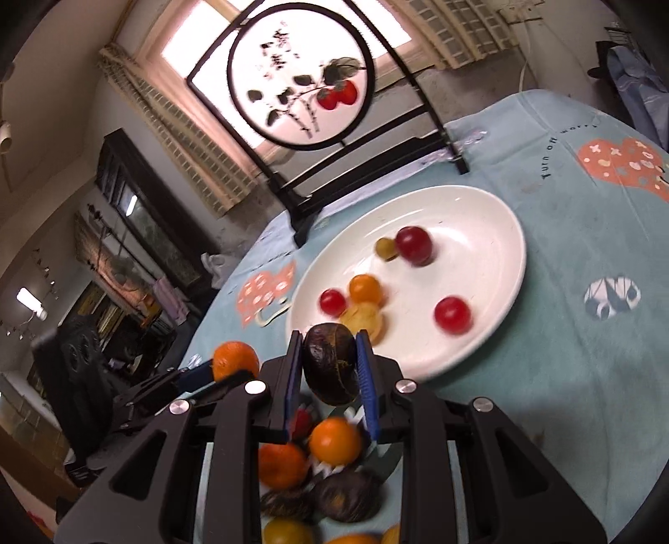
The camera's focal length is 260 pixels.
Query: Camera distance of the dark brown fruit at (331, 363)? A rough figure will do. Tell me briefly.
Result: Maybe 11 centimetres.
